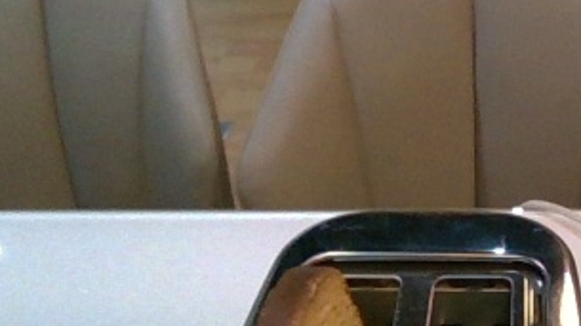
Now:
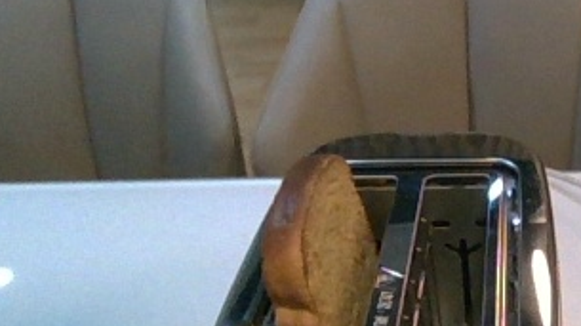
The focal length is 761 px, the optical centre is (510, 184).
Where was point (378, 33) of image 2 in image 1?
[376, 44]
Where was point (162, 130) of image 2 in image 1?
[142, 144]
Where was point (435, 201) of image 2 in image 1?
[446, 305]
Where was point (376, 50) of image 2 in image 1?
[374, 63]
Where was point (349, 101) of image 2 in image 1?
[345, 119]
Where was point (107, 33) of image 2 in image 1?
[81, 36]
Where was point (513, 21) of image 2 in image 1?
[524, 33]
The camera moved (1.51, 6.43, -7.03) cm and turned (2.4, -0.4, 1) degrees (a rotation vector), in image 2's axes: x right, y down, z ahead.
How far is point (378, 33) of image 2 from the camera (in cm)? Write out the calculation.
Same point in image 1: (376, 44)
Lens distortion: small
Corrected for the turn = (376, 44) rotated by (-2.4, 0.4, -1) degrees = (380, 79)
Parallax in y = 79 - 33 = 46 px
Pixels from centre = 79 - 184 = -105 px
Depth = (focal length · move down - pixels from centre · move ahead) / parallax = (761 · 6.43 - (-105) · (-7.03)) / 46 = (4893.23 - 738.15) / 46 = 4155.08 / 46 = 90.3 cm
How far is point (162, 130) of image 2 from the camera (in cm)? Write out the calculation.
Same point in image 1: (142, 144)
Lens distortion: small
Corrected for the turn = (142, 144) rotated by (-2.4, 0.4, -1) degrees = (149, 182)
Parallax in y = 182 - 130 = 52 px
Pixels from centre = 182 - 184 = -2 px
Depth = (focal length · move down - pixels from centre · move ahead) / parallax = (761 · 6.43 - (-2) · (-7.03)) / 52 = (4893.23 - 14.06) / 52 = 4879.17 / 52 = 93.8 cm
